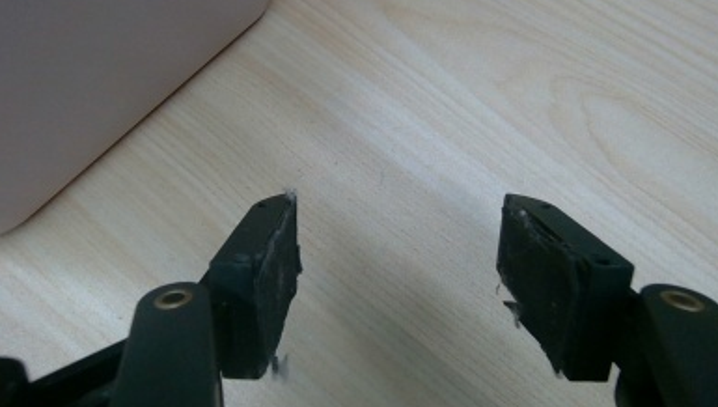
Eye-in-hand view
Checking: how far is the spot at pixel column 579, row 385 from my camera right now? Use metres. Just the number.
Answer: 0.125
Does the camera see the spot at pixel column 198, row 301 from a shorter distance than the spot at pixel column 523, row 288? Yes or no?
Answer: yes
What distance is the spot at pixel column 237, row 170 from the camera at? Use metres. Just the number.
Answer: 0.143
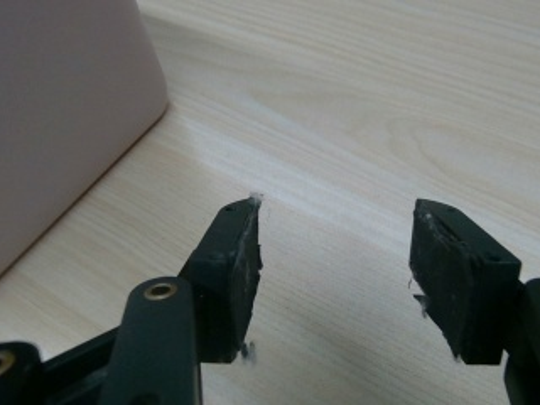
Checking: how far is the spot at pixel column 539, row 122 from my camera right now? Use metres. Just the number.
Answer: 0.178
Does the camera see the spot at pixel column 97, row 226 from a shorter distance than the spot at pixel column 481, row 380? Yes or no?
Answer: no
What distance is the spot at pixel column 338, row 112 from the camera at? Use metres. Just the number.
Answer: 0.193
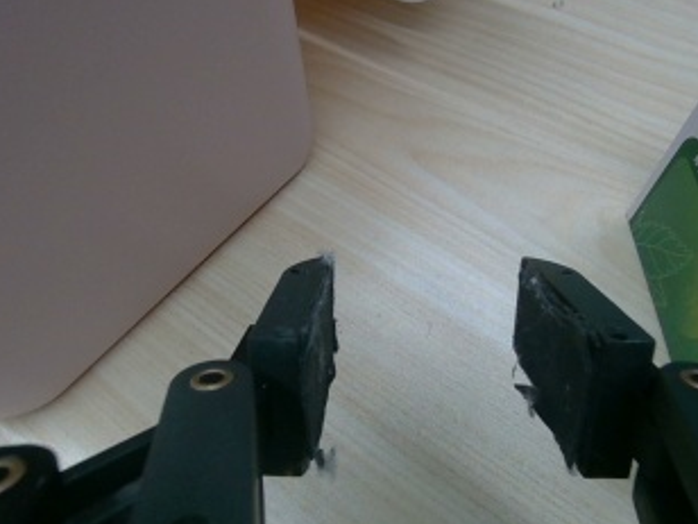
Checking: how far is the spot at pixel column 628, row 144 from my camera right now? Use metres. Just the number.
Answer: 0.194
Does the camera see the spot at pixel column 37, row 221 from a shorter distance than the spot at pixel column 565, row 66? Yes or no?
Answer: yes
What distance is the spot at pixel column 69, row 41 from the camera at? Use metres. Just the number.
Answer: 0.106
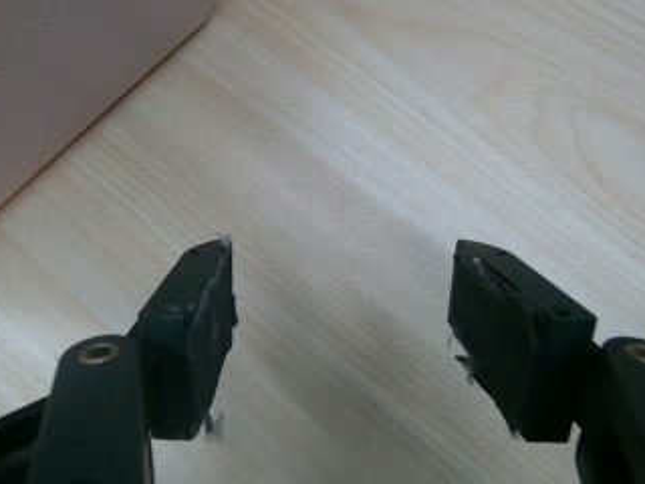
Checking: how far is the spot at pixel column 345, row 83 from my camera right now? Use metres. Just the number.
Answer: 0.151
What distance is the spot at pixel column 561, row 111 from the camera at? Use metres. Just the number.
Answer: 0.153
